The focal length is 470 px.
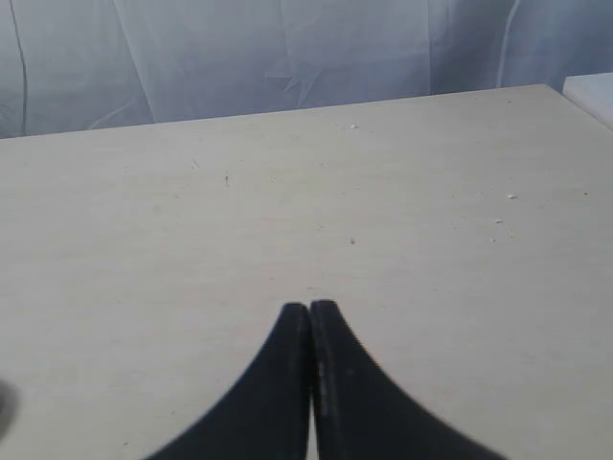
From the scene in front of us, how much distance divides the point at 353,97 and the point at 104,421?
2.189 ft

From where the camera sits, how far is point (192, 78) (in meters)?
0.809

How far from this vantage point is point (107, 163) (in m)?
0.600

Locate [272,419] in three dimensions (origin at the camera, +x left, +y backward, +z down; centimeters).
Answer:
(0.5, -6.8, 3.0)

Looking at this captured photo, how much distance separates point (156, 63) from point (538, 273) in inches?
26.44

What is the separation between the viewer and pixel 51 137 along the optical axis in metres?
0.688

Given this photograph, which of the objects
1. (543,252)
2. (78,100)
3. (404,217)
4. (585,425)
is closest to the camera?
(585,425)

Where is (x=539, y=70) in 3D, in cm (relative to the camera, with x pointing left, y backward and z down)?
(-40.2, -81.8, -24.0)

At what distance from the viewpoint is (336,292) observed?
36.9 cm

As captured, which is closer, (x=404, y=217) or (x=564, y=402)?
(x=564, y=402)

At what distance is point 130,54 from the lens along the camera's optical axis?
783mm

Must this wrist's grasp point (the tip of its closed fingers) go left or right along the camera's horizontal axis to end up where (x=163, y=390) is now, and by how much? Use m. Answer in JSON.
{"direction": "left", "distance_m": 0.094}

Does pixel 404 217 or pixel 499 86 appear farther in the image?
pixel 499 86

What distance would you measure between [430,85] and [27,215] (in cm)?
64.6

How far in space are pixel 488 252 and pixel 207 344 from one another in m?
0.237

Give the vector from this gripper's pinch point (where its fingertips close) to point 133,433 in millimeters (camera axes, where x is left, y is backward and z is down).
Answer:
(105, -168, 101)

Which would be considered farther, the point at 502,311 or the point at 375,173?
the point at 375,173

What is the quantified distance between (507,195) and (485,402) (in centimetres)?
23.7

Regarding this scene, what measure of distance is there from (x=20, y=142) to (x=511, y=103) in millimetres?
687

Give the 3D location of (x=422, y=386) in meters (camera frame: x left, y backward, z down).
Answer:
(-0.073, -0.295, 0.110)

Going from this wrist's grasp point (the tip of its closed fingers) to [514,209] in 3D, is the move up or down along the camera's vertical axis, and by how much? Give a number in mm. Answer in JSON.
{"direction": "up", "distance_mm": 34}

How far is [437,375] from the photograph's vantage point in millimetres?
301

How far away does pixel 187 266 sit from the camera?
1.357 feet

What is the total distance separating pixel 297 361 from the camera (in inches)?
3.41

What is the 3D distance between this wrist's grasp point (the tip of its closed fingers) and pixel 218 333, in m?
0.242

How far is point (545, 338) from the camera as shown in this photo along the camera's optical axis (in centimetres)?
31.6

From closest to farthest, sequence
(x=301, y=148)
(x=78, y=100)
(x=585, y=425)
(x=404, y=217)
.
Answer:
(x=585, y=425) → (x=404, y=217) → (x=301, y=148) → (x=78, y=100)
